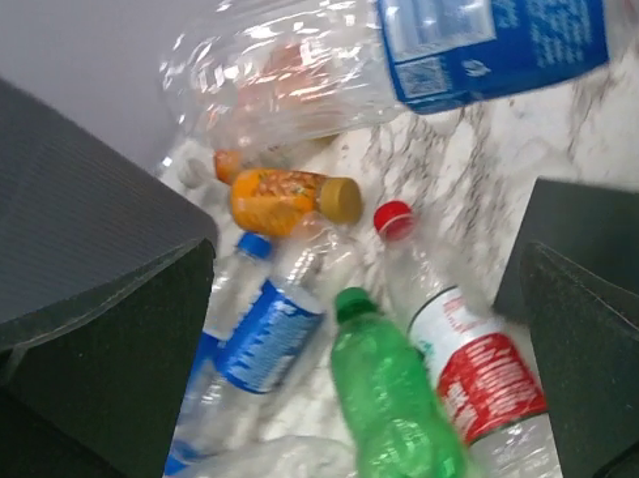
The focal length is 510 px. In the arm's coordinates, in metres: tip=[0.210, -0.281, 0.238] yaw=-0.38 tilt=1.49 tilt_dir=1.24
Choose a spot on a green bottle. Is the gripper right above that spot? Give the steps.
Green bottle: pixel (412, 453)
Spot straight below the gripper: (571, 399)
Offset right in the image ≈ -0.074 m
Offset up in the image ≈ -0.032 m
Image right, in the arm's axes = (cos(yaw), sin(yaw)) = (cos(-0.38), sin(-0.38)) = (0.929, -0.371)
Image up, in the arm's axes = (-sin(yaw), cos(yaw)) = (0.371, 0.929)
Move = offset right * image right + offset up * image up = -0.074 * (0.929, -0.371) + (-0.032) * (0.371, 0.929) = (-0.081, -0.002) m
Goal = tip + move = (0.210, -0.281) + (-0.081, -0.002) = (0.129, -0.283) m
Distance to move = sqrt((-0.081)^2 + (-0.002)^2) = 0.081 m
Lined up (within 0.02 m)? 0.081 >= 0.02, so no
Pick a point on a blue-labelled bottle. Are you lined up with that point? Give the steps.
Blue-labelled bottle: pixel (507, 3)
Spot straight below the gripper: (571, 399)
Offset right in the image ≈ 0.056 m (measured parallel to the ground, though from here the point appears left of the landing spot)
Offset up in the image ≈ 0.068 m
Image right, in the arm's axes = (cos(yaw), sin(yaw)) = (cos(-0.38), sin(-0.38)) = (0.929, -0.371)
Image up, in the arm's axes = (-sin(yaw), cos(yaw)) = (0.371, 0.929)
Move = offset right * image right + offset up * image up = 0.056 * (0.929, -0.371) + 0.068 * (0.371, 0.929) = (0.077, 0.042) m
Goal = tip + move = (0.210, -0.281) + (0.077, 0.042) = (0.287, -0.239) m
Distance to move = sqrt(0.077^2 + 0.042^2) = 0.088 m
Lined up (within 0.02 m)? 0.088 >= 0.02, so no
